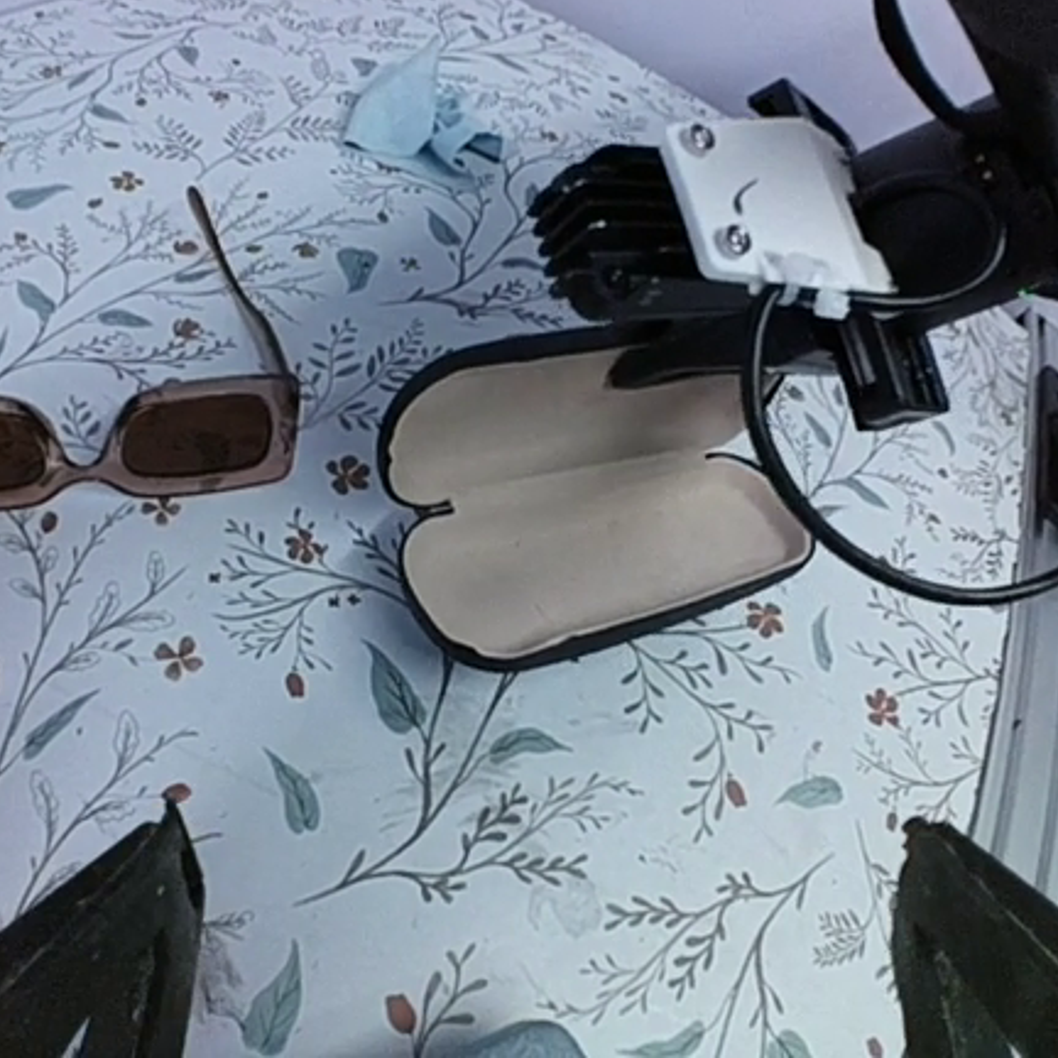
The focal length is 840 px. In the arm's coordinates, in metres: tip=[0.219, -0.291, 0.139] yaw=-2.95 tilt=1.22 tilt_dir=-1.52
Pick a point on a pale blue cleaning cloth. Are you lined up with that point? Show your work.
Pale blue cleaning cloth: at (415, 126)
Spot straight below the gripper: (365, 984)
Error right in the picture ~ -0.035 m (measured parallel to the ground, though from here the point appears right of the landing spot)
Error up in the picture ~ 0.415 m
Picture right, in the arm's axes = (cos(yaw), sin(yaw)) = (cos(-2.95), sin(-2.95)) = (-0.982, -0.190)
Picture up, in the arm's axes = (-sin(yaw), cos(yaw)) = (0.190, -0.982)
Move = error right * picture right + error up * picture up = -0.035 * (-0.982, -0.190) + 0.415 * (0.190, -0.982) = (0.113, -0.401) m
Target = tip + move = (0.219, -0.291) + (0.113, -0.401) = (0.332, -0.692) m
Distance to move = sqrt(0.113**2 + (-0.401)**2) = 0.417 m
Lined up (within 0.02 m)? 0.417 >= 0.02, so no
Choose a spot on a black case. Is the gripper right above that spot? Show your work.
Black case: at (584, 525)
Spot straight below the gripper: (365, 984)
Error right in the picture ~ 0.058 m
Error up in the picture ~ 0.157 m
Picture right, in the arm's axes = (cos(yaw), sin(yaw)) = (cos(-2.95), sin(-2.95)) = (-0.982, -0.190)
Picture up, in the arm's axes = (-sin(yaw), cos(yaw)) = (0.190, -0.982)
Move = error right * picture right + error up * picture up = 0.058 * (-0.982, -0.190) + 0.157 * (0.190, -0.982) = (-0.027, -0.165) m
Target = tip + move = (0.219, -0.291) + (-0.027, -0.165) = (0.192, -0.456) m
Distance to move = sqrt((-0.027)**2 + (-0.165)**2) = 0.167 m
Lined up (within 0.02 m)? 0.167 >= 0.02, so no
